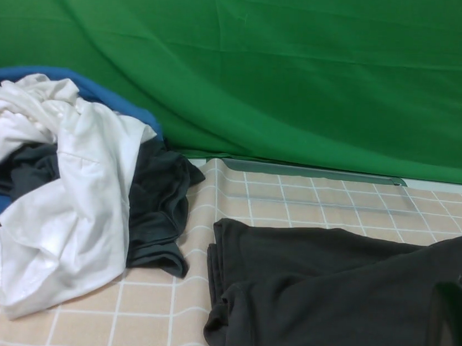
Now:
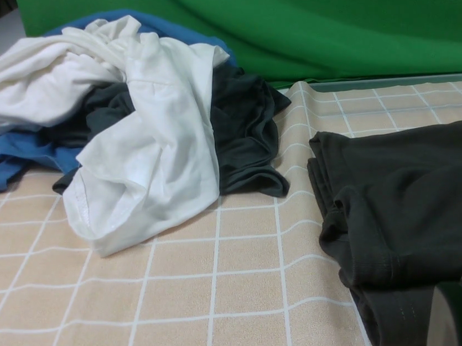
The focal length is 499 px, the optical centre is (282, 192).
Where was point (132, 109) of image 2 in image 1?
[57, 175]
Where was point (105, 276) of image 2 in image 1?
[10, 340]
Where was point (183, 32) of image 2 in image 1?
[116, 101]
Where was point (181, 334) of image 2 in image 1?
out of view
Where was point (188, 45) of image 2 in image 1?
[119, 115]
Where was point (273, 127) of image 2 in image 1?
[185, 204]
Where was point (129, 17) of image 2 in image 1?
[68, 80]
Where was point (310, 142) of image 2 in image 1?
[214, 225]
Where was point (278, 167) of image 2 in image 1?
[182, 245]
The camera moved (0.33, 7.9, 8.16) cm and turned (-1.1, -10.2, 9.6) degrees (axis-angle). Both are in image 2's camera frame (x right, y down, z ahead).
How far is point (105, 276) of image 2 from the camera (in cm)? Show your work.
In image 1: (10, 340)
Lens distortion: small
Corrected for the turn = (10, 340) rotated by (1.1, 10.2, -9.6) degrees = (142, 352)
Disparity in y = 352 - 276 = 76 px
Pixels from centre = 352 - 192 = 160 px
Depth = (focal length × move down - pixels from centre × move ahead) / disparity = (499 × 7.9 - 160 × 8.16) / 76 = (3942.1 - 1305.6) / 76 = 2636.5 / 76 = 34.7 cm
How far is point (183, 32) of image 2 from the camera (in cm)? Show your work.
In image 1: (116, 101)
Lens distortion: small
Corrected for the turn = (116, 101) rotated by (1.1, 10.2, -9.6) degrees = (196, 116)
Disparity in y = 116 - 32 = 84 px
Pixels from centre = 116 - 192 = -76 px
Depth = (focal length × move down - pixels from centre × move ahead) / disparity = (499 × 7.9 - (-76) × 8.16) / 84 = (3942.1 - (-620.16)) / 84 = 4562.26 / 84 = 54.3 cm
